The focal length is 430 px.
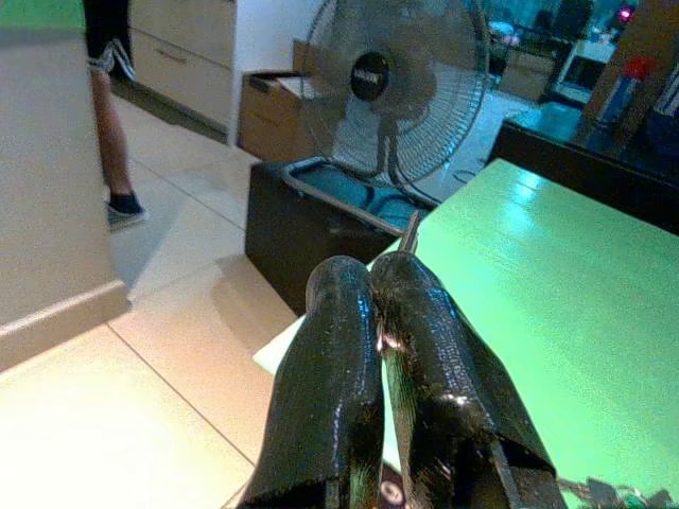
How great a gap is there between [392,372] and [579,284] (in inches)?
17.73

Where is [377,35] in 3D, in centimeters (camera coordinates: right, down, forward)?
(7.1, -41.5, 82.7)

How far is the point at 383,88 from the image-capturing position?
2.686 feet

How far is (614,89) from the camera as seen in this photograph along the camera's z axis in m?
1.108

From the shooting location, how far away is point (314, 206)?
955mm

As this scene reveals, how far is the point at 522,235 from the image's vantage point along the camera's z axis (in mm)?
517

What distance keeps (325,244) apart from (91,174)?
47.3cm

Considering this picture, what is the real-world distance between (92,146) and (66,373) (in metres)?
0.456

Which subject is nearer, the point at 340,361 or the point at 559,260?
the point at 340,361

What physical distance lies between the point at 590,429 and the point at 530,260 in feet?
0.700

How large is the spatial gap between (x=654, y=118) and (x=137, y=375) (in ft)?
4.288

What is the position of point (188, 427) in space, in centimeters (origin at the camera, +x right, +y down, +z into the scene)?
(-29.0, 33.8, 82.1)

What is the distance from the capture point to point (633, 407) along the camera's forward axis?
0.324m

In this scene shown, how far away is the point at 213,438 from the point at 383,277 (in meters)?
0.840

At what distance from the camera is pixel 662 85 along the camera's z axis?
1040 millimetres

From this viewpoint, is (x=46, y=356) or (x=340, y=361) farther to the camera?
(x=46, y=356)

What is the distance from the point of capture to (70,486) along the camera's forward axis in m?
0.720

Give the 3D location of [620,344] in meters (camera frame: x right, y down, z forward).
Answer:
(0.251, 0.084, 0.385)

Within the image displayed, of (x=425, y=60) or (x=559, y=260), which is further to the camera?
(x=425, y=60)

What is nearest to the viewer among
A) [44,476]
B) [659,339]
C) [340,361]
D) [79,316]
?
[340,361]

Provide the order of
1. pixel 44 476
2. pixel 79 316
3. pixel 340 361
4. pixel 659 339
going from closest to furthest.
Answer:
pixel 340 361 → pixel 659 339 → pixel 44 476 → pixel 79 316

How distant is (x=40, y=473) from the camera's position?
730mm

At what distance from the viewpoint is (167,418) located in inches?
32.63
